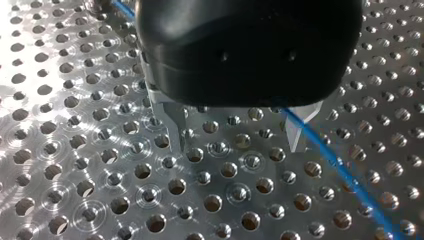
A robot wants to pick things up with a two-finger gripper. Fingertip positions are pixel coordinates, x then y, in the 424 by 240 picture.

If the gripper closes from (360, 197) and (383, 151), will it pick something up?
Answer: No

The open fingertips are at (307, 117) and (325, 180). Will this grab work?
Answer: Yes

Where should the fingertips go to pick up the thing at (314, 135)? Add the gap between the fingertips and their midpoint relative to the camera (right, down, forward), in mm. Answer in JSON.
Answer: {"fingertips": [[304, 168], [325, 123]], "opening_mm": 33, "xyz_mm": [55, 9, 169]}

